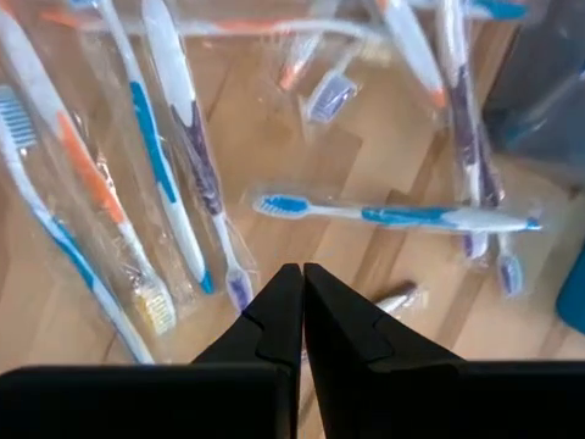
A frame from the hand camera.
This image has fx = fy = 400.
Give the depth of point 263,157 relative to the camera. About 22.2 centimeters.
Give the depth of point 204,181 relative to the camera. About 20.9 centimeters.
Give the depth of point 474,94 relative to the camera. About 25.1 centimeters.
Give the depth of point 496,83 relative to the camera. About 25.5 centimeters.
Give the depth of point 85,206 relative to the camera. About 19.9 centimeters.
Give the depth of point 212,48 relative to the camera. About 20.0 centimeters.
